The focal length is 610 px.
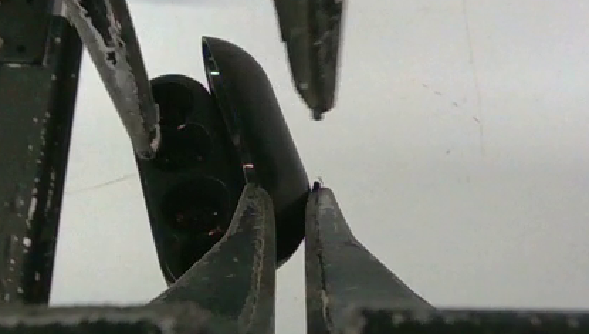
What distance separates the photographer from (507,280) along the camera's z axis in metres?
0.45

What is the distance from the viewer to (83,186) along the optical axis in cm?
44.8

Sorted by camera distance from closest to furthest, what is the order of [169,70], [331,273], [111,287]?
[331,273] → [111,287] → [169,70]

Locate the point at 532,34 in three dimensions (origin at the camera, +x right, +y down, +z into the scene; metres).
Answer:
(0.194, -0.107, 0.488)

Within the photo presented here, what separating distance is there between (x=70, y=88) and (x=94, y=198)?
0.288 ft

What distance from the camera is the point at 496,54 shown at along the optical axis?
0.48m

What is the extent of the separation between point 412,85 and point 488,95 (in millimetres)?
61

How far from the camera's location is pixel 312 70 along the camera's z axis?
11.7 cm

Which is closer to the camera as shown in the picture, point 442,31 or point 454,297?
point 454,297

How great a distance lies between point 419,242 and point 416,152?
6.7cm

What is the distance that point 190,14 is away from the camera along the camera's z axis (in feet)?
1.57

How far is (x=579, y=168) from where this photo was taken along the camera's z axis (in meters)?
0.47

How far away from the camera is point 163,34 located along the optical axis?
0.48 meters

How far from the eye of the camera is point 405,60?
18.86 inches

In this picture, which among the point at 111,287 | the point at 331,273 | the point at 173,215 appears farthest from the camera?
the point at 111,287

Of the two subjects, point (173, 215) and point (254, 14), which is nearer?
point (173, 215)

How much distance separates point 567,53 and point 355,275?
18.12 inches

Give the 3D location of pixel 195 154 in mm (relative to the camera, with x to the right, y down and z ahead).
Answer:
(-25, -3, 153)

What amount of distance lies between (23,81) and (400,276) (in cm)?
31.6

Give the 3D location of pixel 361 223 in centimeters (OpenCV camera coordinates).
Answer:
(4.9, 4.1, 45.0)

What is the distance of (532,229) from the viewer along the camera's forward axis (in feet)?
1.49

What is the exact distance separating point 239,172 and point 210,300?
7.0cm

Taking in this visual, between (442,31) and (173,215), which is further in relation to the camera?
(442,31)
